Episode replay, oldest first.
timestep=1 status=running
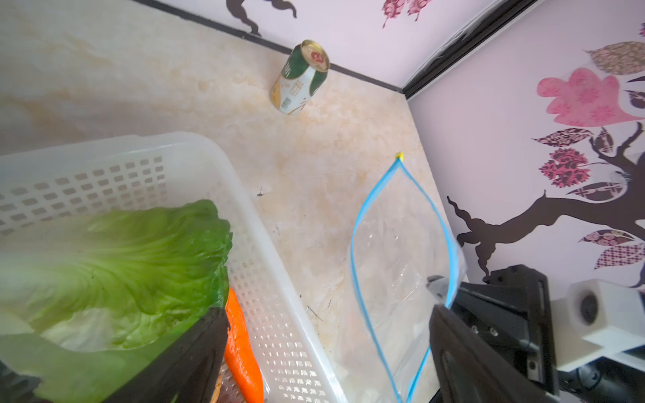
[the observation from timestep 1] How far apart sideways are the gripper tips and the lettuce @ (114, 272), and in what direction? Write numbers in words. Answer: fifteen centimetres to the left
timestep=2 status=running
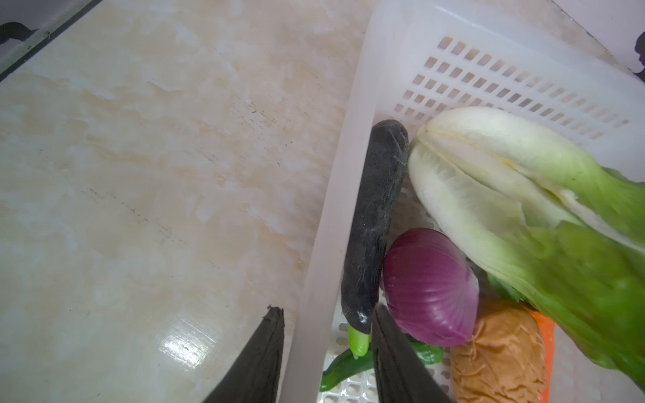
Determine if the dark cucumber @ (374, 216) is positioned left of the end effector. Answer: no
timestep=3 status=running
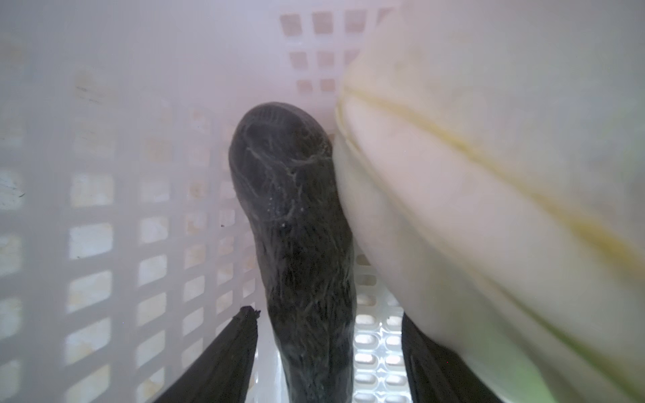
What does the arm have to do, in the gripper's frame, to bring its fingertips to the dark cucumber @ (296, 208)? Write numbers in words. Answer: one centimetre to the left, then five centimetres up, then one centimetre forward
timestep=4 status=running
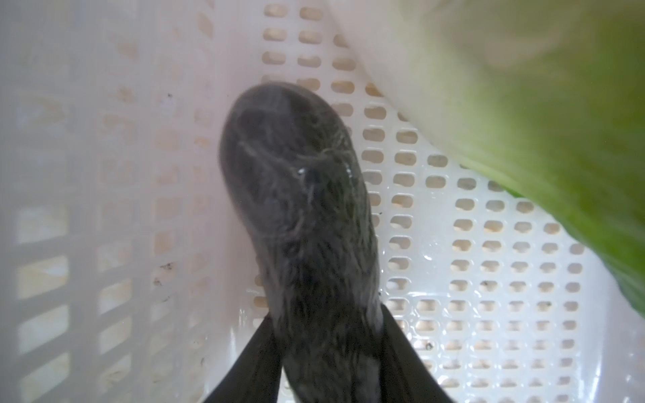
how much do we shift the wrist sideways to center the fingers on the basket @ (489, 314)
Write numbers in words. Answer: eight centimetres to the right
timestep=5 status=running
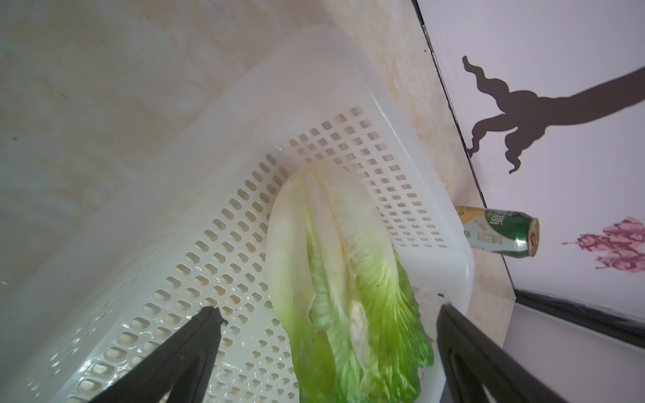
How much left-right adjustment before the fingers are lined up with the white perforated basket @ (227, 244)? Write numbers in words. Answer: eight centimetres to the left
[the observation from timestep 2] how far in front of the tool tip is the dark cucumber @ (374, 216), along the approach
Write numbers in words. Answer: seven centimetres
